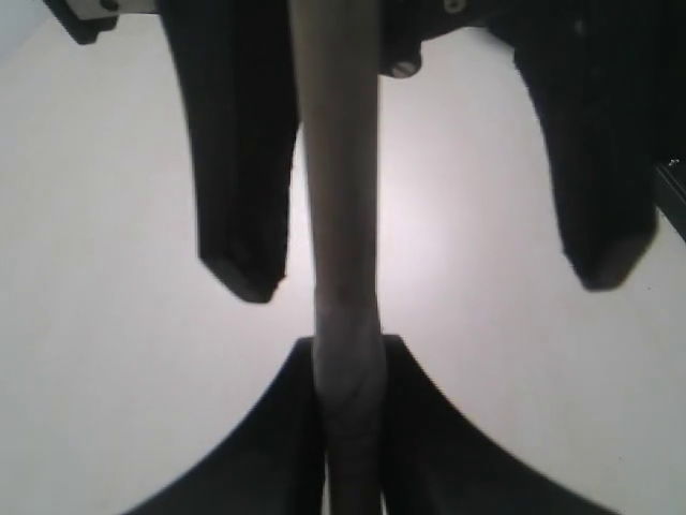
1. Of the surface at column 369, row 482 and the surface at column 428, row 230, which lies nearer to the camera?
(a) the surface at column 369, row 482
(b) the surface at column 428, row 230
(a)
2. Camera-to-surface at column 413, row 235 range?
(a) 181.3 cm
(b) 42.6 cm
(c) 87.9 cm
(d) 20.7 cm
(b)
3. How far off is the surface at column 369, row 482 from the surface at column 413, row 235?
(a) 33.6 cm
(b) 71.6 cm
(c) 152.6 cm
(a)
